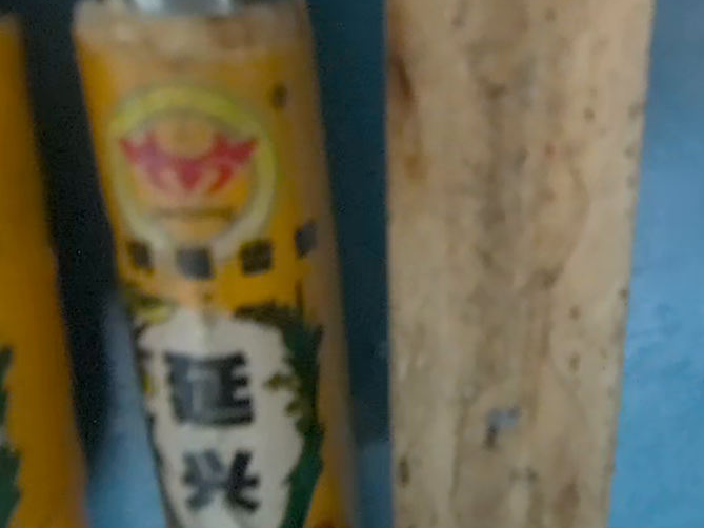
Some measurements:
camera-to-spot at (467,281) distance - 6 centimetres
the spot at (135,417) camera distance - 11 centimetres
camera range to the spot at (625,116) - 5 centimetres
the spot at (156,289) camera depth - 7 centimetres
